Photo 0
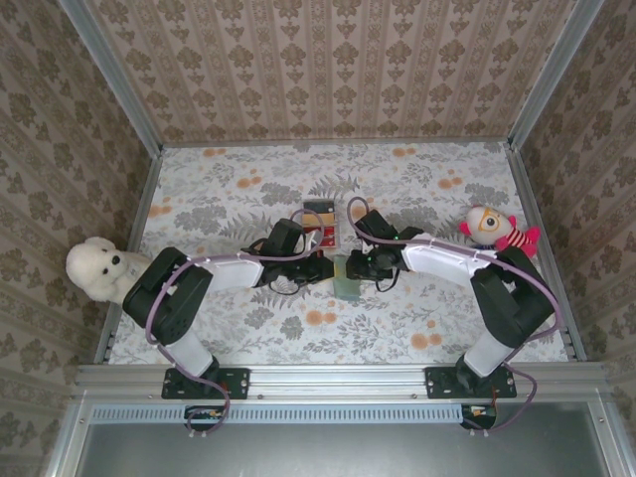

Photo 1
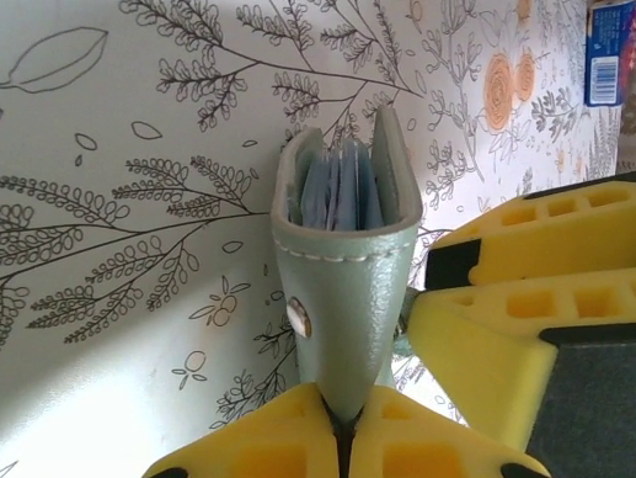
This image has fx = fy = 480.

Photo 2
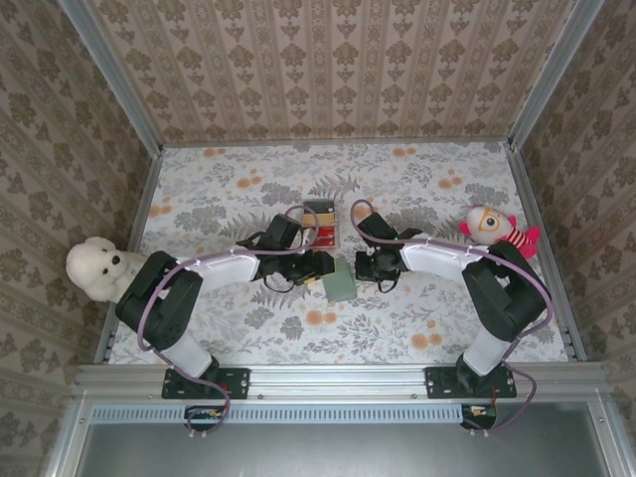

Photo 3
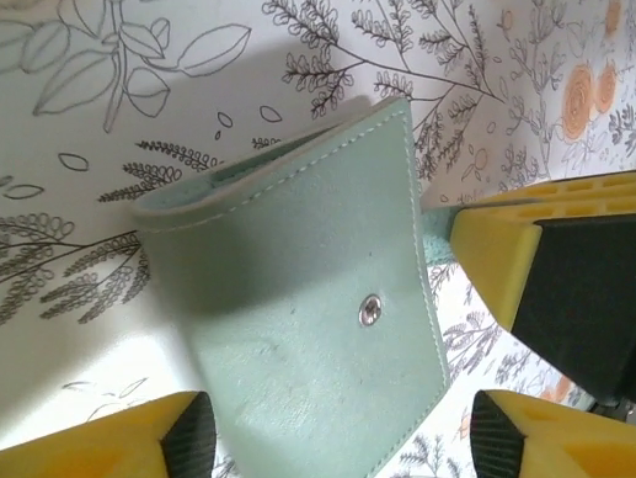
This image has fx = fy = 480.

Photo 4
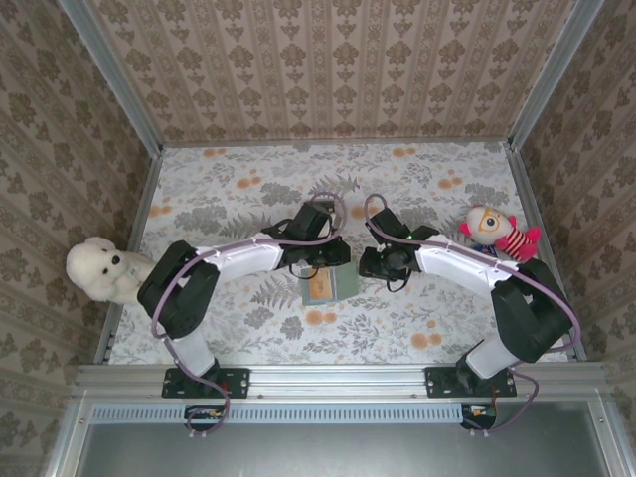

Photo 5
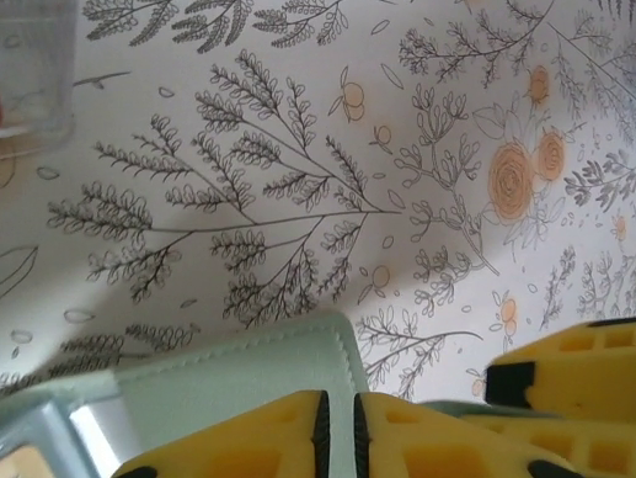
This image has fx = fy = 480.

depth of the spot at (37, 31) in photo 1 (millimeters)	87
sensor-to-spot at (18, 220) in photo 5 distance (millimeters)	117
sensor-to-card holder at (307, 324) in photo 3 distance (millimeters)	115
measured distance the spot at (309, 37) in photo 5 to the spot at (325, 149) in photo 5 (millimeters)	38
